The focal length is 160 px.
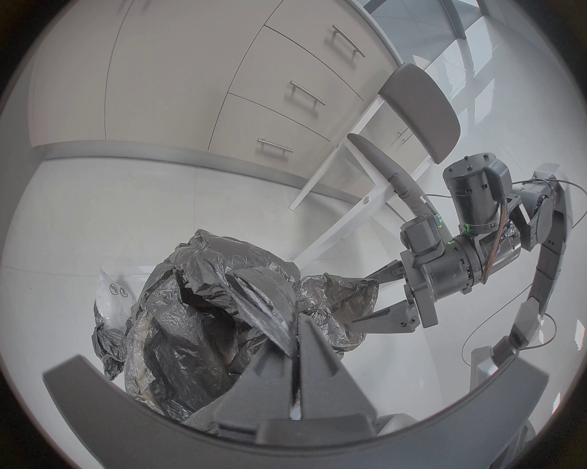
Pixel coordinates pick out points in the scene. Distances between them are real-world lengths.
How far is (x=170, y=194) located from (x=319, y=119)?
0.593 metres

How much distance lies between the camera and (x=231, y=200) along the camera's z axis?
0.574 m

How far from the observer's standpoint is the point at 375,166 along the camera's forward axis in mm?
276

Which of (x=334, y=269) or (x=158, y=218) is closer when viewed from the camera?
(x=158, y=218)

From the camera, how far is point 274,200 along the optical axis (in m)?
0.721

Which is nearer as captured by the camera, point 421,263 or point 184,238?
point 421,263

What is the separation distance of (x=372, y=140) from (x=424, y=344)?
1360 mm

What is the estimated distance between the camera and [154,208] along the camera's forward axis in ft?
1.238

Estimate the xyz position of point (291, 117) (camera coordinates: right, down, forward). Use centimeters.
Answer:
(-0.8, -41.2, 47.8)

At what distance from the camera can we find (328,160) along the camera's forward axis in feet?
1.818

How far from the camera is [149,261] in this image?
1.009ft

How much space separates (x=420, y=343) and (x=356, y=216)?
3.829ft

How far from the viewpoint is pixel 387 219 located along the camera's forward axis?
29.5cm

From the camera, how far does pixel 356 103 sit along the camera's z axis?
18.74 inches

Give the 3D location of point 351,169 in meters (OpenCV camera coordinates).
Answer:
(0.317, -0.364, 0.815)

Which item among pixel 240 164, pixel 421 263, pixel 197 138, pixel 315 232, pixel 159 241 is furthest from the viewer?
pixel 315 232

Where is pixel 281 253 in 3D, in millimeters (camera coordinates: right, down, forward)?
(-48, 71, 578)

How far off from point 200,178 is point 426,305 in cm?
70.5

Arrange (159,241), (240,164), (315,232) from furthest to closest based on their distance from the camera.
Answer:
(315,232) > (240,164) > (159,241)

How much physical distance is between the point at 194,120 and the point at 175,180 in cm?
22.0

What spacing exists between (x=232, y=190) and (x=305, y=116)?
398 mm

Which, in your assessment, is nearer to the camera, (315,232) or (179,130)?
(179,130)

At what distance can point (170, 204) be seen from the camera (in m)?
0.418
